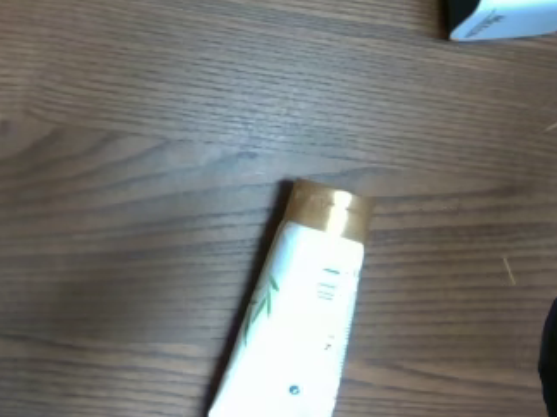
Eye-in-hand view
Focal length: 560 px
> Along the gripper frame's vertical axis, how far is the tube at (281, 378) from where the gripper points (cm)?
18.0 down
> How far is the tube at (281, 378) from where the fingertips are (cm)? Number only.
22.9
